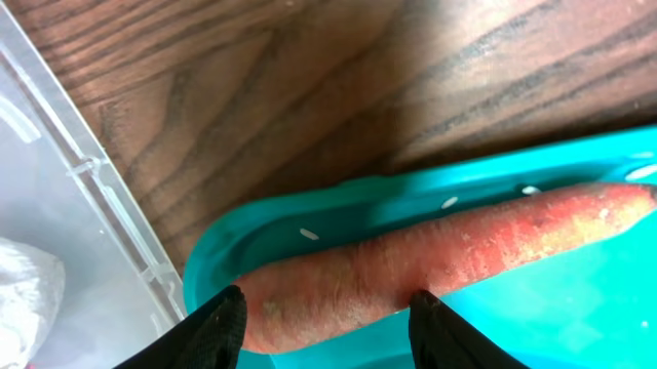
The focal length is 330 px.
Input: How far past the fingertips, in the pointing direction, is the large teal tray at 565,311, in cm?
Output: Around 1.2 cm forward.
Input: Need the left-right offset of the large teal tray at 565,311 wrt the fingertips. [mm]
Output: For the large teal tray at 565,311: 82 mm right.
